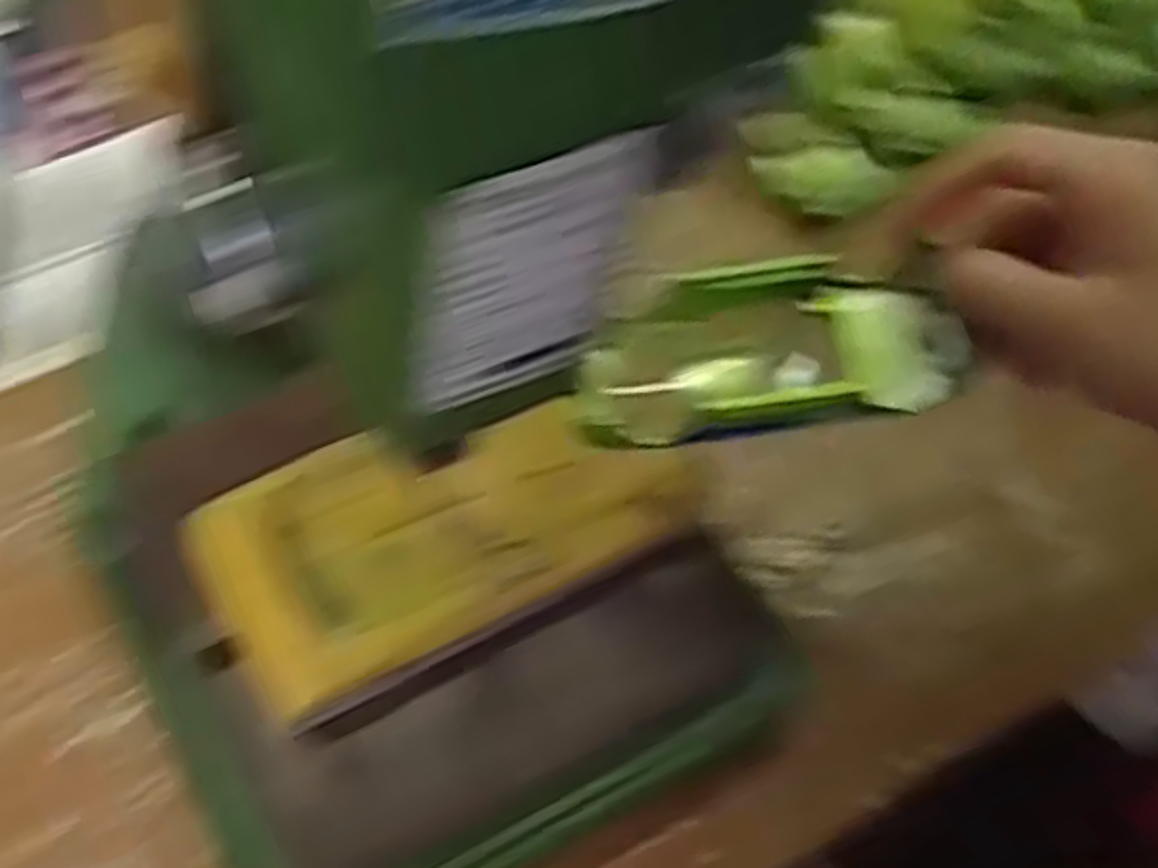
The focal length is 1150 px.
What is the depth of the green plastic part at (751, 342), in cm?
38.2
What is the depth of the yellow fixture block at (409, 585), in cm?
39.1
